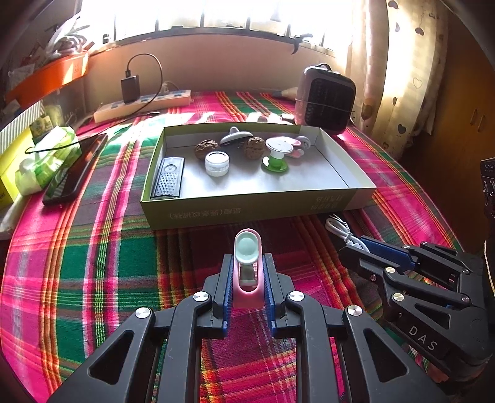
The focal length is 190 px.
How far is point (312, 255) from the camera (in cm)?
16.0
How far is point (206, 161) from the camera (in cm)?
20.4
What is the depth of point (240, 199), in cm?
14.9
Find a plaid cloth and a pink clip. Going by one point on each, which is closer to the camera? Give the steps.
Plaid cloth: at (131, 270), depth ≈ 13.0 cm
Pink clip: at (248, 283), depth ≈ 10.3 cm
Depths: 10.3 < 13.0
Answer: pink clip
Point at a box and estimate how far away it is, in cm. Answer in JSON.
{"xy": [325, 181], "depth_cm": 23.4}
